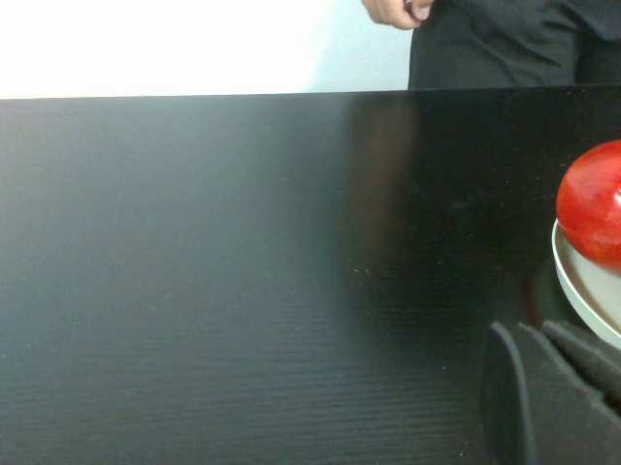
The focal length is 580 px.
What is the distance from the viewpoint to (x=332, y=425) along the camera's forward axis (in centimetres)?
28.1

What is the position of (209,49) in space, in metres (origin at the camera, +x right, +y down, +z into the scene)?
(-0.126, -0.247, 0.760)

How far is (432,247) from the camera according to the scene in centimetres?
36.5

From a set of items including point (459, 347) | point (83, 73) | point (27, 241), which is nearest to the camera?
point (459, 347)

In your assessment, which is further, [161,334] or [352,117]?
[352,117]

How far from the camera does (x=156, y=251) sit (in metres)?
0.40

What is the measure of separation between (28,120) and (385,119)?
34.2cm

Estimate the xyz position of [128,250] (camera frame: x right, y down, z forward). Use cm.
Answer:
(-12.1, 0.7, 39.9)

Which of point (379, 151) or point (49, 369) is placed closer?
point (49, 369)

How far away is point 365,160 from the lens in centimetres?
44.6

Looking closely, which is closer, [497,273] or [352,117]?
[497,273]

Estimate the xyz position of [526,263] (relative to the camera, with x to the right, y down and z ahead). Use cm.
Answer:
(12.8, 1.3, 34.5)

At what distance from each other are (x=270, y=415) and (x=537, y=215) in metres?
0.21

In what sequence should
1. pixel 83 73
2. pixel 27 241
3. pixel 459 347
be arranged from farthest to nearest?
pixel 83 73, pixel 27 241, pixel 459 347

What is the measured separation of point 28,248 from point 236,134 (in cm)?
18.6

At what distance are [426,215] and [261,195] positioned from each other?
120 mm

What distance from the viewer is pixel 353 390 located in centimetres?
29.4

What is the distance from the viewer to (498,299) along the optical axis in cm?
32.6

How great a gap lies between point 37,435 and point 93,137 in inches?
11.87

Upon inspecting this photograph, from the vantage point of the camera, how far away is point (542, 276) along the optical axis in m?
0.34

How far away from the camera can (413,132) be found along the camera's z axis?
467 millimetres

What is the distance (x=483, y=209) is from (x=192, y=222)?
0.20m

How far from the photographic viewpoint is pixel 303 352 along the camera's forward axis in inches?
12.44
